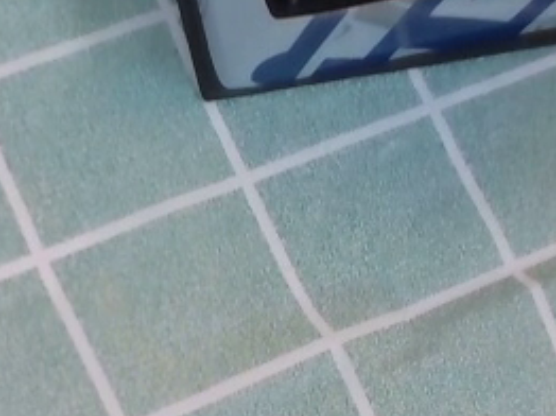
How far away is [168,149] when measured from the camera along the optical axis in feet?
0.882

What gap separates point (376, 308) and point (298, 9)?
65 millimetres

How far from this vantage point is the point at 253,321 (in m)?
0.263

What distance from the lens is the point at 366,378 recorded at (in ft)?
0.874

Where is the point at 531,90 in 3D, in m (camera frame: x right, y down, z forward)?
(0.056, -0.026, 0.302)

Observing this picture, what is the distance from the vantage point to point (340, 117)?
0.284m

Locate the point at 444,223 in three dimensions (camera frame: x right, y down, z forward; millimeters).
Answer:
(36, 4, 284)

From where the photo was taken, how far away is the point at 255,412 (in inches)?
10.10

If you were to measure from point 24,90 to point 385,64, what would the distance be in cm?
7.8

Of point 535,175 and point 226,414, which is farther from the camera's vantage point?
point 535,175

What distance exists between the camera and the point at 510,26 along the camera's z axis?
290mm

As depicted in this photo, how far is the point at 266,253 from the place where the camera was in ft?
0.883

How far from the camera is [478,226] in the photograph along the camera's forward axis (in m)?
0.286

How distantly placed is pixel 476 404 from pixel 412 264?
0.032 meters

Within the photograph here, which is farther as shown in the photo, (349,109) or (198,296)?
(349,109)

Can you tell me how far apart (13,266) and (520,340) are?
0.109 m

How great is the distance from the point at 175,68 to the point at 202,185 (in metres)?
0.026

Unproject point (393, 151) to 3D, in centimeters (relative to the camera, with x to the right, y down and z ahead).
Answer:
(2.5, -1.2, 28.6)

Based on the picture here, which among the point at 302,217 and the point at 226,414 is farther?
the point at 302,217

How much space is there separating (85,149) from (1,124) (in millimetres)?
18

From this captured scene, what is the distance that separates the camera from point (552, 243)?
290 millimetres
